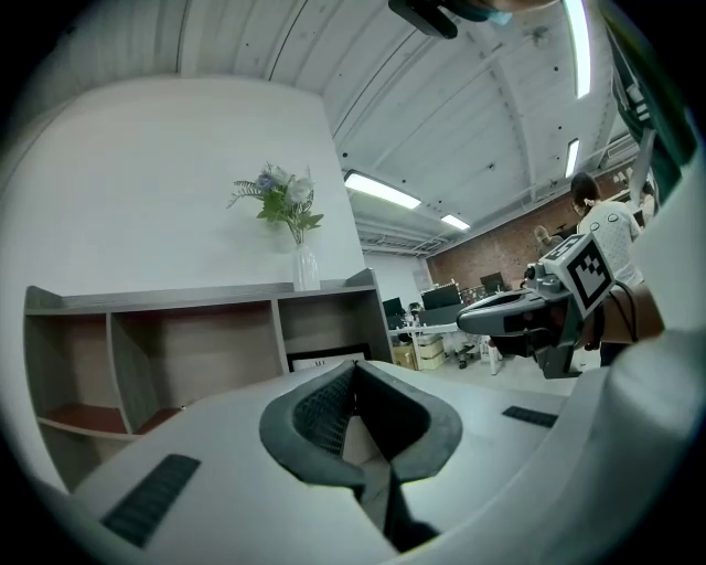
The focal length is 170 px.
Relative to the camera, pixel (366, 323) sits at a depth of 0.48m.
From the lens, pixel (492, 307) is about 0.16m away.
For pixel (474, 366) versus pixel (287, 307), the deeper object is pixel (474, 366).
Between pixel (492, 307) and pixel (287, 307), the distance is 0.44m.
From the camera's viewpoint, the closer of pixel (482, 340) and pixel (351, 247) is pixel (351, 247).
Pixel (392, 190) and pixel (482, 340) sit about 2.72m from each other.
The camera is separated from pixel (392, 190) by 1.88m.
